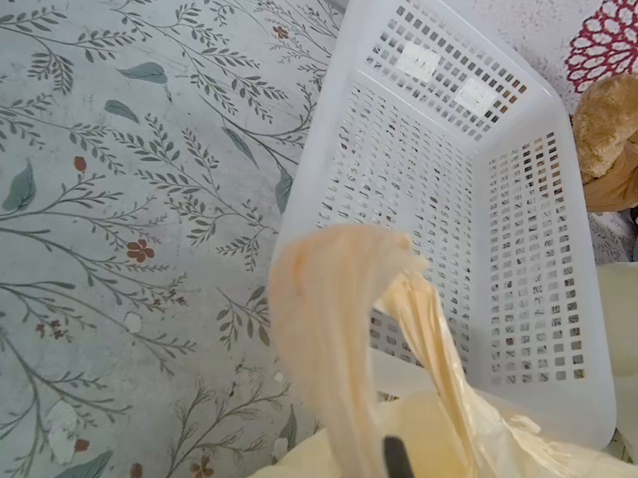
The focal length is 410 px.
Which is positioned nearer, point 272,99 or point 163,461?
point 163,461

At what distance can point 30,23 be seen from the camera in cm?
30.5

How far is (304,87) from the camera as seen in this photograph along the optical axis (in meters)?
0.390

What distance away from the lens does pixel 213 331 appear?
276 millimetres

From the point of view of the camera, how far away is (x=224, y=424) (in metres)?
0.258

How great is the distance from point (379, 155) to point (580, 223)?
0.640 ft

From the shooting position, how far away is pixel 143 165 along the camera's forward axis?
300mm

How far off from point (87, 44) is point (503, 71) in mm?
362

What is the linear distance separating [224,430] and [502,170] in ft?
1.203

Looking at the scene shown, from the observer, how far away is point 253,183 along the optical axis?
1.078 ft

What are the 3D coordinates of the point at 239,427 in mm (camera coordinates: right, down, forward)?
(-45, 106, 261)

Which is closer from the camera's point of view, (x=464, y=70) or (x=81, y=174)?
(x=81, y=174)

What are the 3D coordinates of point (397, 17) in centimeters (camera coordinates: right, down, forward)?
(7.6, -19.7, 37.4)

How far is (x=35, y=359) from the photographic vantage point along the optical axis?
0.238 m

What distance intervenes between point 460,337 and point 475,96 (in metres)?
0.241

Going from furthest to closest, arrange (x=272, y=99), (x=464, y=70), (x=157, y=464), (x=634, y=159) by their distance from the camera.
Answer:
1. (x=634, y=159)
2. (x=464, y=70)
3. (x=272, y=99)
4. (x=157, y=464)

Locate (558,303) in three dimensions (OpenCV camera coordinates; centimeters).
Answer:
(20.4, 5.2, 32.0)

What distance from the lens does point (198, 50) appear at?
35.5cm

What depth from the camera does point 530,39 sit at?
0.462m

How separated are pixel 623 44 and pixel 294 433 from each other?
1.781ft

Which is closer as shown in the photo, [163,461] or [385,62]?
[163,461]

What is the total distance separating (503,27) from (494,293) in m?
0.306

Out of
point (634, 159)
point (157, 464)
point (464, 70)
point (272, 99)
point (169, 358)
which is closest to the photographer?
point (157, 464)
